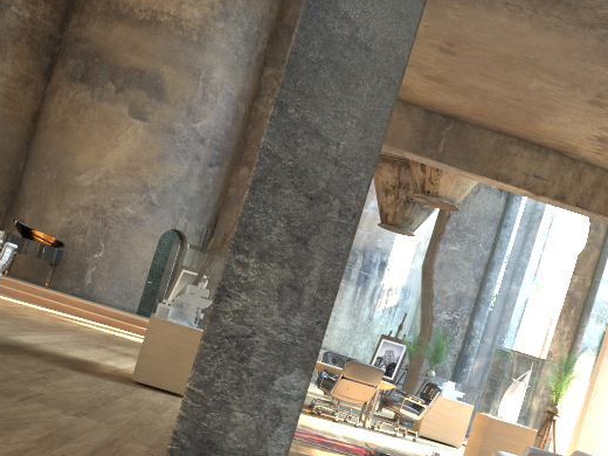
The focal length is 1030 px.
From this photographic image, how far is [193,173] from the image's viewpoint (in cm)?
2586

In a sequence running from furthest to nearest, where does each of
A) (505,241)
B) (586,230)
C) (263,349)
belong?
(586,230)
(505,241)
(263,349)

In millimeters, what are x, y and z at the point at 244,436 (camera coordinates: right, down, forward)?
(-227, 796, 3880)

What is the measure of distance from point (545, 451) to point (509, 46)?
12.9ft

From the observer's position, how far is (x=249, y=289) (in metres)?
3.93

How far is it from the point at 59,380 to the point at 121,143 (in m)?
16.9

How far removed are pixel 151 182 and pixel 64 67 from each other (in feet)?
12.1

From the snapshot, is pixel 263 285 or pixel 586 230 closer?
pixel 263 285

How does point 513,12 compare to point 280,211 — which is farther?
point 513,12

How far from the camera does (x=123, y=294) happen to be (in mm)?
25058

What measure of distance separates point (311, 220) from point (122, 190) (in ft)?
70.9

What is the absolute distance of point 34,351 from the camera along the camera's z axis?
10.9 m

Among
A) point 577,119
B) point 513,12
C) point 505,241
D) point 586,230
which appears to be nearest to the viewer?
point 513,12

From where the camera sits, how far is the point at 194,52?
25662 mm

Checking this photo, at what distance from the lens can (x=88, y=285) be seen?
24.9 metres

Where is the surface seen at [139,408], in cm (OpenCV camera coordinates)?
(-136, 150, 848)

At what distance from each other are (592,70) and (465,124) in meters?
3.05

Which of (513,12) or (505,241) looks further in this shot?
(505,241)

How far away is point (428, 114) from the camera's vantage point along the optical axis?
1187cm

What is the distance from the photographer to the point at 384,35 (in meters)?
4.05

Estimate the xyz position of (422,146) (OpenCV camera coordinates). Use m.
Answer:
(1.35, -0.91, 11.83)

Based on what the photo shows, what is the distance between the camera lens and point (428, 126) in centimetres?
1186

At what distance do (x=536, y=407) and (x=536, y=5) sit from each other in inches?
2090
